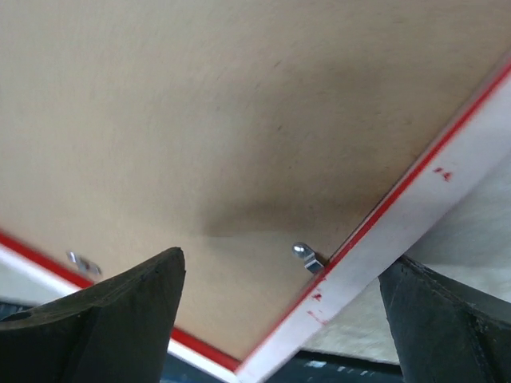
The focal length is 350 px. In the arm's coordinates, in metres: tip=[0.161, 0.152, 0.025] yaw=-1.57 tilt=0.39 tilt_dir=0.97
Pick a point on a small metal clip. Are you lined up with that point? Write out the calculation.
Small metal clip: at (302, 251)
Where the gripper would land: (289, 238)
Gap right in the picture ≈ 0.006 m
Gap up in the picture ≈ -0.006 m
Picture right, in the arm's axes = (cos(yaw), sin(yaw)) = (cos(-1.57), sin(-1.57)) = (0.001, -1.000)
Picture up, in the arm's axes = (-sin(yaw), cos(yaw)) = (1.000, 0.001)
Move = gap right · picture right + gap up · picture up = 0.006 · (0.001, -1.000) + (-0.006) · (1.000, 0.001) = (-0.006, -0.006) m
New position = tip + move = (0.161, 0.152) + (-0.006, -0.006) = (0.155, 0.146) m
Length of the move = √((-0.006)² + (-0.006)²) = 0.008 m
Lined up (within 0.02 m)? 0.008 < 0.02, so yes
